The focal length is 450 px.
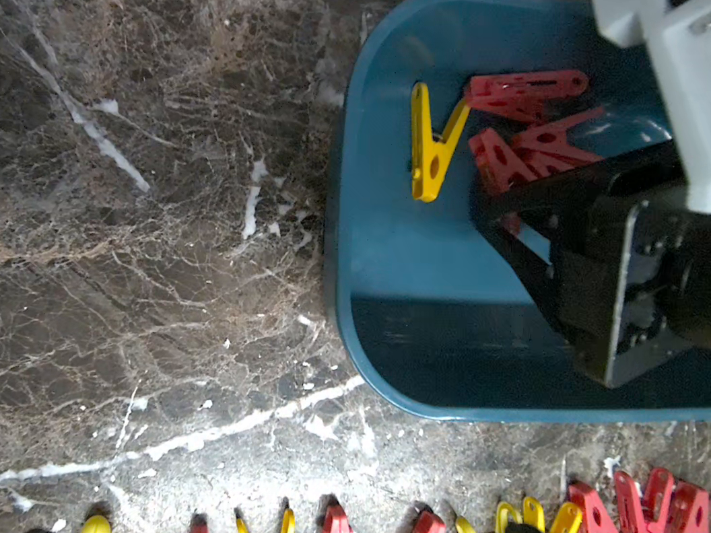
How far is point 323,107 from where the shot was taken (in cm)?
24.6

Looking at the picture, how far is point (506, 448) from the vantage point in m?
0.283

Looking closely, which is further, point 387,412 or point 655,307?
point 387,412

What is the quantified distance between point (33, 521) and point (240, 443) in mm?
108

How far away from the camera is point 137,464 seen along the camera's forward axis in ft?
0.693

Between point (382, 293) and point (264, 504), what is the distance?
0.407 ft

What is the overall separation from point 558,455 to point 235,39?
289mm

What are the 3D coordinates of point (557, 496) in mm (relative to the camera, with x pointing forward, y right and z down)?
(294, 118, 131)

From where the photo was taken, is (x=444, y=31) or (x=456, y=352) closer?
(x=444, y=31)

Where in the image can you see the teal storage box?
(339,245)

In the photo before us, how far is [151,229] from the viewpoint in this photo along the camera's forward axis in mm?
215

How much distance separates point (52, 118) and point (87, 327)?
0.096 metres

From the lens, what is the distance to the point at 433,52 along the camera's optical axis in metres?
0.228

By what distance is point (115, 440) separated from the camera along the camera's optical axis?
208 mm

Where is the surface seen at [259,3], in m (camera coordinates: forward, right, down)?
(0.234, -0.051, -0.126)

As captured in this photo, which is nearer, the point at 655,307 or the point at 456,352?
the point at 655,307

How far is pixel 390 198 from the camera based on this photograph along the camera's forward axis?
25.5 centimetres

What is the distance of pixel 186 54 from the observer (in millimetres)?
221
